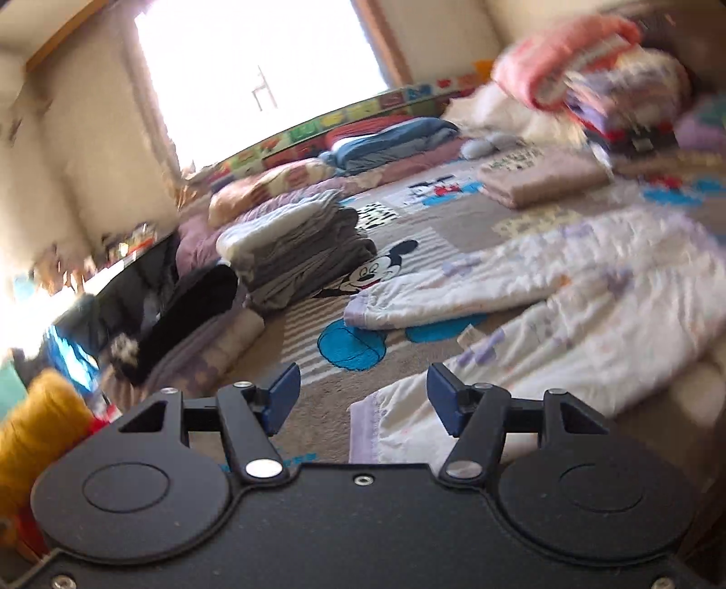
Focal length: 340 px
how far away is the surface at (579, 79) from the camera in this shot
The camera is 49.8 cm from the surface at (579, 79).

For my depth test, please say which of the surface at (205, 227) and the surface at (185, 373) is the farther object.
Farther: the surface at (205, 227)

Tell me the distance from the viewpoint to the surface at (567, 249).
Approximately 34.9 cm.

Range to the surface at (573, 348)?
Roughly 23.2 cm from the viewpoint.

